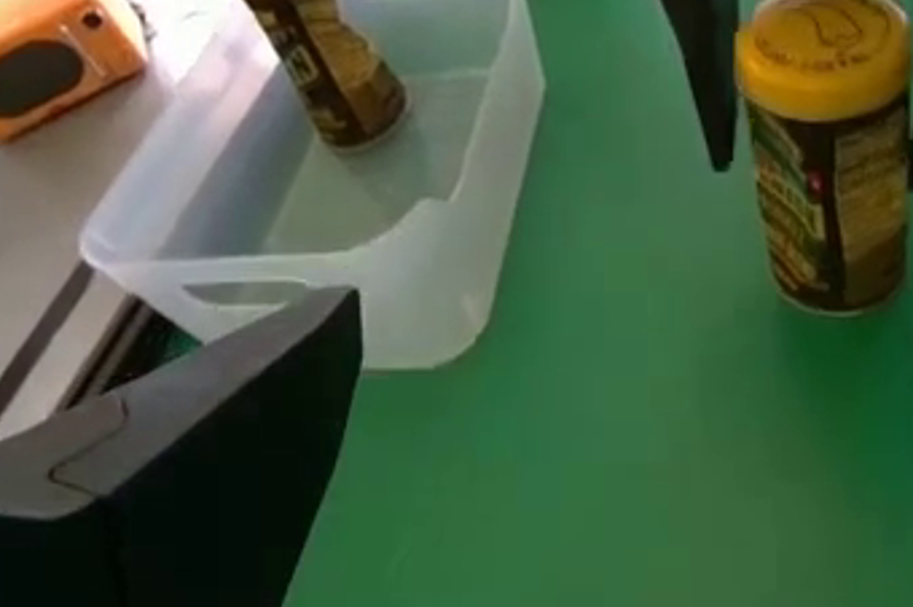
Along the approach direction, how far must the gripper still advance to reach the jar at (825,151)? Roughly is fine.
About 14 cm, forward only.
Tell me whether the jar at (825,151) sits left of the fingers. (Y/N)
N.
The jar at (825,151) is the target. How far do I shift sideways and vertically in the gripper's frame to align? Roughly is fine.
Move 6 cm right and 2 cm down.
